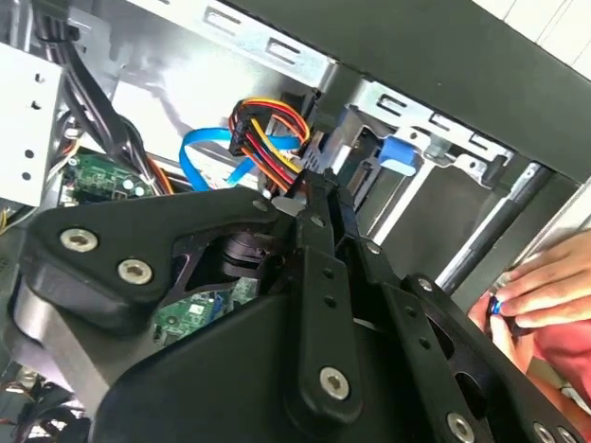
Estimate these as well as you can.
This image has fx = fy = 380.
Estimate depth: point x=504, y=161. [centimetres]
About 16.9 cm
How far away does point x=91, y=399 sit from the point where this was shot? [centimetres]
About 6.1 cm
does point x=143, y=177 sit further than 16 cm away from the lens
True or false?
True
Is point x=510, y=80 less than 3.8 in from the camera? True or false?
False
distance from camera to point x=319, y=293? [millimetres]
About 82 mm
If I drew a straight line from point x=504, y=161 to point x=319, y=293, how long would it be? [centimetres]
About 13.2 cm
